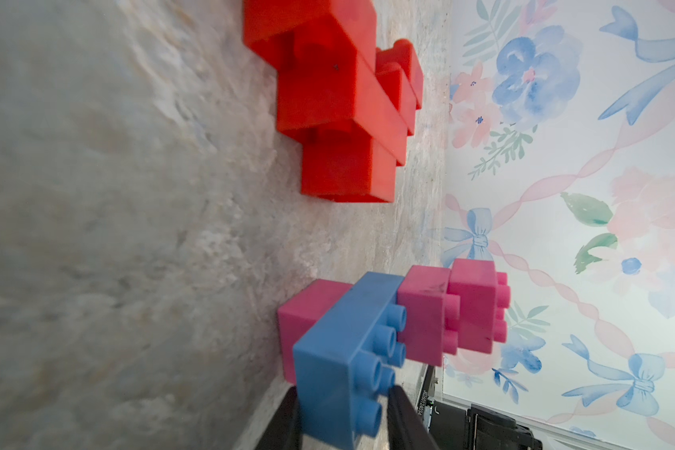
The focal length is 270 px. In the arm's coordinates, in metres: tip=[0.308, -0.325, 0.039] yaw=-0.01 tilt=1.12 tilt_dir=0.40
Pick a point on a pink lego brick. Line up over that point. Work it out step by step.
Pink lego brick: pixel (477, 283)
Going straight down, the gripper lands at: (291, 377)
Gap right in the image ~ 0.044 m
Gap up in the image ~ 0.032 m
Image right, in the arm's axes = (cos(yaw), sin(yaw)) = (cos(-0.01), sin(-0.01)) = (1.000, -0.010)
Image up, in the arm's axes = (-sin(yaw), cos(yaw)) = (0.010, 1.000)
Move = gap right * image right + gap up * image up = 0.044 * (1.000, -0.010) + 0.032 * (0.010, 1.000) = (0.044, 0.032) m
New position = tip + move = (0.308, -0.325) + (0.044, 0.032) = (0.352, -0.293) m
Length of the move = sqrt(0.044**2 + 0.032**2) = 0.054 m
Lined up already (within 0.02 m)? 0.054 >= 0.02, so no
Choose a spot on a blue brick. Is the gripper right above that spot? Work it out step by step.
Blue brick: pixel (344, 350)
Going straight down, the gripper lands at: (291, 377)
Gap right in the image ~ -0.016 m (measured in the arm's xy plane; from this camera angle, the point appears right of the landing spot)
Gap up in the image ~ 0.024 m
Image right, in the arm's axes = (cos(yaw), sin(yaw)) = (cos(-0.01), sin(-0.01)) = (1.000, -0.010)
Image up, in the arm's axes = (-sin(yaw), cos(yaw)) = (0.010, 1.000)
Move = gap right * image right + gap up * image up = -0.016 * (1.000, -0.010) + 0.024 * (0.010, 1.000) = (-0.016, 0.024) m
New position = tip + move = (0.308, -0.325) + (-0.016, 0.024) = (0.292, -0.301) m
Length of the move = sqrt((-0.016)**2 + 0.024**2) = 0.029 m
Lined up (within 0.02 m)? 0.029 >= 0.02, so no
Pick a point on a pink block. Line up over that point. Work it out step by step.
Pink block: pixel (309, 305)
Going straight down, the gripper lands at: (291, 377)
Gap right in the image ~ 0.002 m
Gap up in the image ~ 0.028 m
Image right, in the arm's axes = (cos(yaw), sin(yaw)) = (cos(-0.01), sin(-0.01)) = (1.000, -0.010)
Image up, in the arm's axes = (-sin(yaw), cos(yaw)) = (0.010, 1.000)
Move = gap right * image right + gap up * image up = 0.002 * (1.000, -0.010) + 0.028 * (0.010, 1.000) = (0.002, 0.028) m
New position = tip + move = (0.308, -0.325) + (0.002, 0.028) = (0.310, -0.297) m
Length of the move = sqrt(0.002**2 + 0.028**2) = 0.028 m
Lined up already (within 0.02 m)? 0.028 >= 0.02, so no
